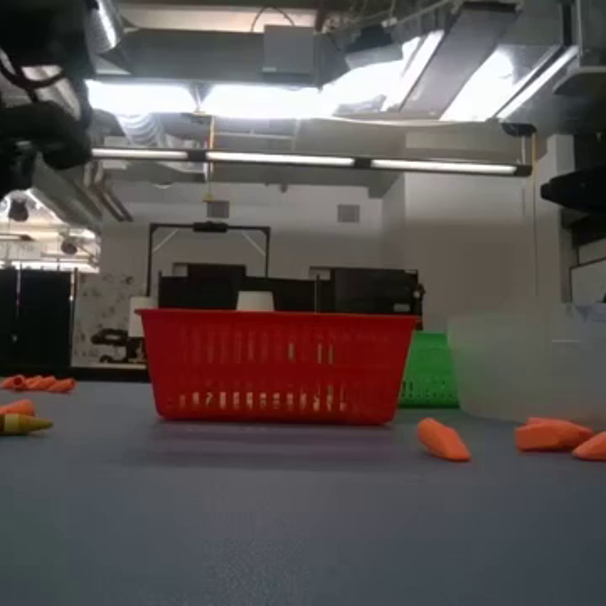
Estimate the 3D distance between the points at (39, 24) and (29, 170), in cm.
11.6
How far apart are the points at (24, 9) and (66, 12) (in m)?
0.029
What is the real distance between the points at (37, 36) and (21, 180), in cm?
10.6
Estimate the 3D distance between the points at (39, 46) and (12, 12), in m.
0.026
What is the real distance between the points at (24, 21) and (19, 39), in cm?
1.3
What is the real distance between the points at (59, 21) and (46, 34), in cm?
1.4
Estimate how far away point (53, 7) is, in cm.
39.8
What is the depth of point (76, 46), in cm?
41.2
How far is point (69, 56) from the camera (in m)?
0.419
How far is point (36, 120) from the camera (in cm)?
36.1
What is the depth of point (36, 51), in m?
0.410
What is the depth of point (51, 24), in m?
0.400
